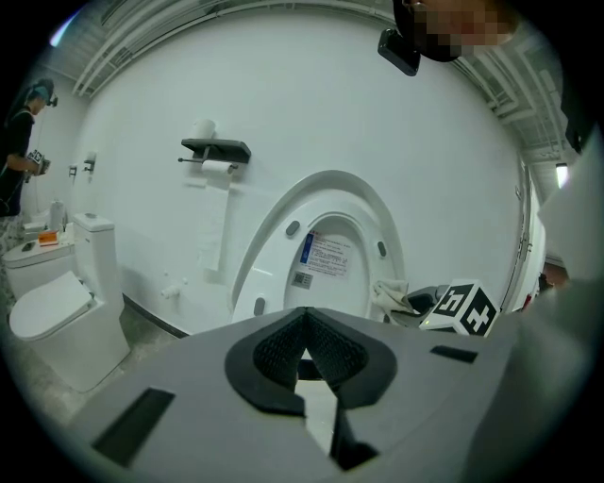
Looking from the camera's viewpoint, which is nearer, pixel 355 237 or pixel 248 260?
pixel 248 260

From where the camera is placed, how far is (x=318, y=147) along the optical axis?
48.7 centimetres

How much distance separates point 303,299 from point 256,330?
11.92 inches

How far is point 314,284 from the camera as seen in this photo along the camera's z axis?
364 millimetres

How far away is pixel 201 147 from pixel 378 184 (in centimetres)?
72.2

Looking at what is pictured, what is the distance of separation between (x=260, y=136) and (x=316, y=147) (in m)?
0.230

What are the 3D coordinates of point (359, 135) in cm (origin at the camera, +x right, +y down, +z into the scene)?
(22.9, -43.2, 48.0)

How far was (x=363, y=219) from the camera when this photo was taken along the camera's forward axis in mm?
347

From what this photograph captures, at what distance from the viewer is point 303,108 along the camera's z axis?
46.1cm

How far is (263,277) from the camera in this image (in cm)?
28.0

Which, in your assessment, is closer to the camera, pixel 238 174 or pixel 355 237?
pixel 355 237

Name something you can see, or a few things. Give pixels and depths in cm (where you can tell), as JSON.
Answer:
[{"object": "person", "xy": [19, 152]}, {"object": "seat", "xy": [280, 257], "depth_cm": 29.6}, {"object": "cloth", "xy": [389, 294], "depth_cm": 25.4}]

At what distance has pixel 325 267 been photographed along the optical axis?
369mm

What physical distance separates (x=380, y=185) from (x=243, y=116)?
0.643 metres

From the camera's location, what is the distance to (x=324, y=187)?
0.378 metres

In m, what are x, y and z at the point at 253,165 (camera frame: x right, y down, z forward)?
(-0.190, -0.291, 0.495)

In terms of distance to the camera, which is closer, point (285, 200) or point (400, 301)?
point (400, 301)

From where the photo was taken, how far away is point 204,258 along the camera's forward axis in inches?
19.17
